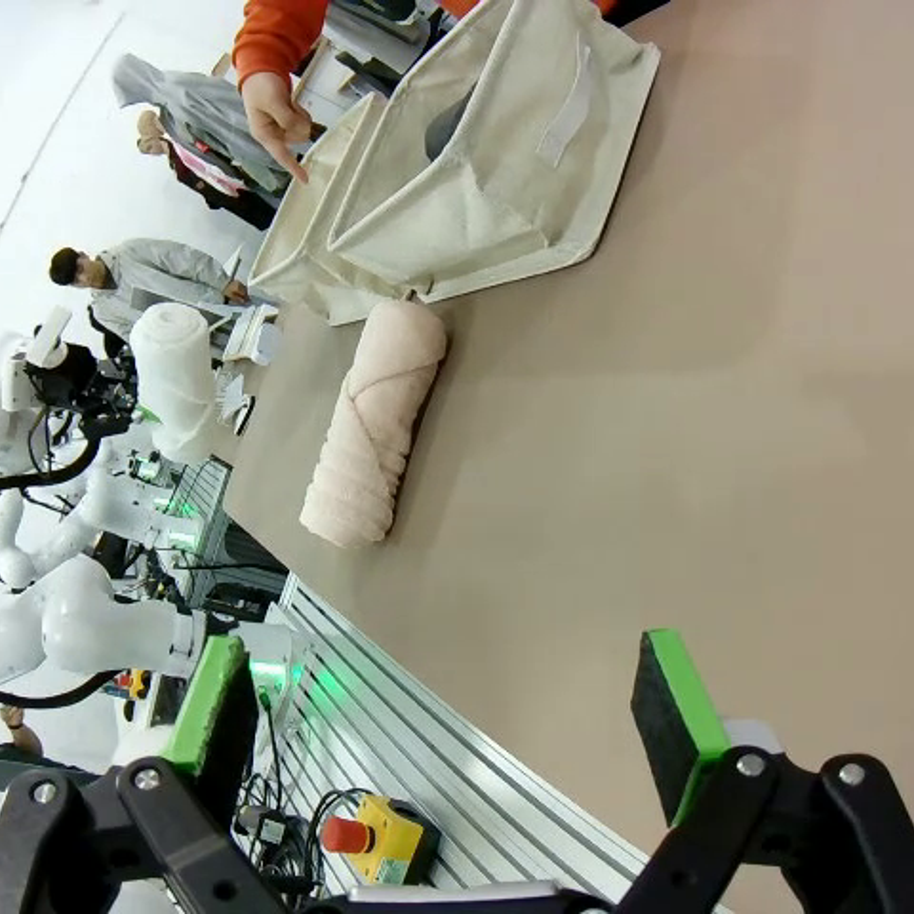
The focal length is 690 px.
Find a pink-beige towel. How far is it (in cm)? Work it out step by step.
Position in the image: (372, 429)
Endpoints: (336, 545), (417, 305)
Size in pixels = √((417 - 336)² + (545 - 305)²) = 253 px
True size ≈ 21.5 cm
Depth = focal length · true size / size in pixels = 690 · 21.5 / 253 = 58.6 cm
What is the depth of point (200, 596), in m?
1.993
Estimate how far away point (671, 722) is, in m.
0.119
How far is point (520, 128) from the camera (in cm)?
42.0
